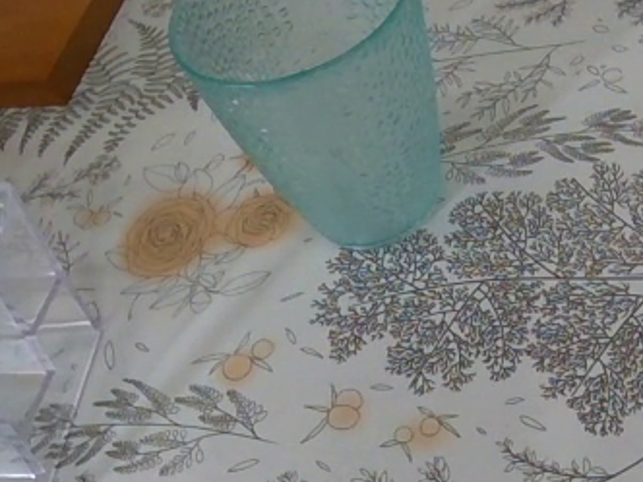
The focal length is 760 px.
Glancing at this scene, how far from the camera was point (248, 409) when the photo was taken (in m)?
0.27

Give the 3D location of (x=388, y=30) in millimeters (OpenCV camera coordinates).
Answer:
(19, -57, 210)

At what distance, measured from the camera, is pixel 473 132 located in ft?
1.02

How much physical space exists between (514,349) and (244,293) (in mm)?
108

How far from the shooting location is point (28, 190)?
1.240 feet

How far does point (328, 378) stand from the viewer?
0.870 feet

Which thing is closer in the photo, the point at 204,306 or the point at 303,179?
the point at 303,179

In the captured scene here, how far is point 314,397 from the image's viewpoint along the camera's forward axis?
26.2cm

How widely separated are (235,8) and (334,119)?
67 millimetres

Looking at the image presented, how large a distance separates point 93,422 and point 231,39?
14.7 centimetres

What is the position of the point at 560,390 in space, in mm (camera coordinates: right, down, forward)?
(77, 48, 234)

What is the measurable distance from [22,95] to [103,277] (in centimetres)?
13.6

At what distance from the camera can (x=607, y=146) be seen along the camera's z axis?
0.934ft

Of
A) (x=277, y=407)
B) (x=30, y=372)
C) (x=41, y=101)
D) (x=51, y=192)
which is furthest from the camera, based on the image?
(x=41, y=101)

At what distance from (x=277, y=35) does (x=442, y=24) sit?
110mm

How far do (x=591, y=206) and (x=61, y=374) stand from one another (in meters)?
0.21

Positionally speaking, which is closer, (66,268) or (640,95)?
(640,95)

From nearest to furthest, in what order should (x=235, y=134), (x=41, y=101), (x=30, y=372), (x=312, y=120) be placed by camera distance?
1. (x=312, y=120)
2. (x=235, y=134)
3. (x=30, y=372)
4. (x=41, y=101)

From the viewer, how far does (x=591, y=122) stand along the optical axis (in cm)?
29.3

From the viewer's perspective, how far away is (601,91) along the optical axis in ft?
0.99

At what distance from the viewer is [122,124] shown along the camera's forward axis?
1.265ft

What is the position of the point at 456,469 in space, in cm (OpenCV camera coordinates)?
(4.2, 7.2, 23.1)
